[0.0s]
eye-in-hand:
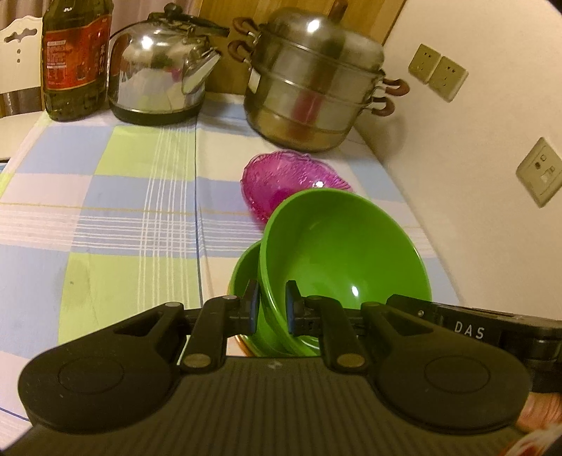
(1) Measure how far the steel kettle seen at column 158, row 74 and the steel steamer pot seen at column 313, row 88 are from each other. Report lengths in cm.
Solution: I get 29.7 cm.
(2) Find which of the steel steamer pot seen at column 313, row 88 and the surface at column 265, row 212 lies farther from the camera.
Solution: The steel steamer pot seen at column 313, row 88 is the more distant one.
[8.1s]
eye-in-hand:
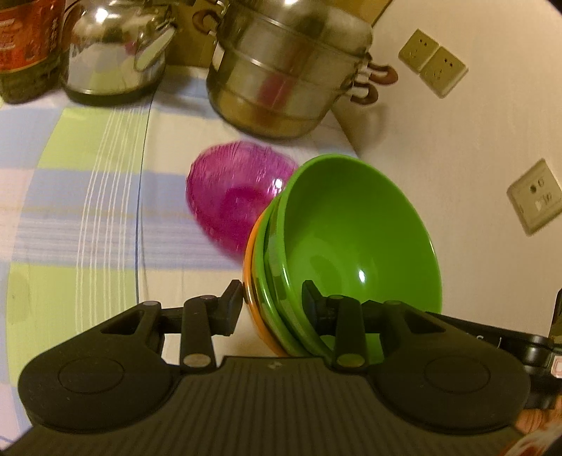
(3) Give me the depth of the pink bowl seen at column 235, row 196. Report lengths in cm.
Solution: Approximately 37.6 cm.
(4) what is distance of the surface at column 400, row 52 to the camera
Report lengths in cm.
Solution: Around 46.2 cm.
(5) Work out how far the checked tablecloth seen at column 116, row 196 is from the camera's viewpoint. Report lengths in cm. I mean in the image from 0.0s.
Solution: I'd say 34.5 cm.
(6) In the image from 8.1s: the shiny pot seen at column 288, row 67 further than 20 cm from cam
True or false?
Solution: True.
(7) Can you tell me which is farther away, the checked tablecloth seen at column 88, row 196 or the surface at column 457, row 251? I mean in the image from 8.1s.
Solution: The surface at column 457, row 251 is further away.
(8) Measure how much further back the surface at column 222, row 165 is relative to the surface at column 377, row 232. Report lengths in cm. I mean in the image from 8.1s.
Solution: Estimated 15.6 cm.
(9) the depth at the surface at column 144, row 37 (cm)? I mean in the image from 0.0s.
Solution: The depth is 36.3 cm.
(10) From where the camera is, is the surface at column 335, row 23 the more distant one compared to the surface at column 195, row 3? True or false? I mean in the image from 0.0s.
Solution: False.
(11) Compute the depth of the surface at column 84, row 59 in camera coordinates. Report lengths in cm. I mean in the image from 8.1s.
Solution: About 29.2 cm.
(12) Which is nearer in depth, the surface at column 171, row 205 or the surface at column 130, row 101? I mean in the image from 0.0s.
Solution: The surface at column 171, row 205 is nearer.
